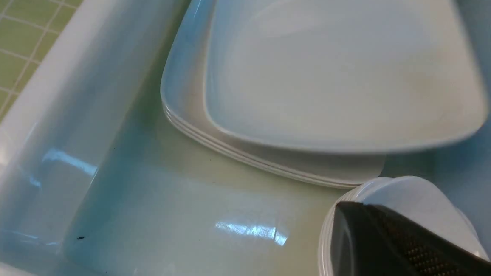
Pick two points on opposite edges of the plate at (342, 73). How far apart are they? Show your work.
Physical size ≈ 27.5 cm
Edges: (206, 61), (474, 61)
Apparent size = 474 - 206 = 268 px
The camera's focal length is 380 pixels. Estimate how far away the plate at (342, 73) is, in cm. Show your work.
Depth = focal length * physical size / apparent size = 380 * 27.5 / 268 = 39.0 cm
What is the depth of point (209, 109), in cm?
37.1
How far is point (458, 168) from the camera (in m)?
0.40
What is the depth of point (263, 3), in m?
0.43
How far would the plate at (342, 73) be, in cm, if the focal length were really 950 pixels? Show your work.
Depth = focal length * physical size / apparent size = 950 * 27.5 / 268 = 97.5 cm
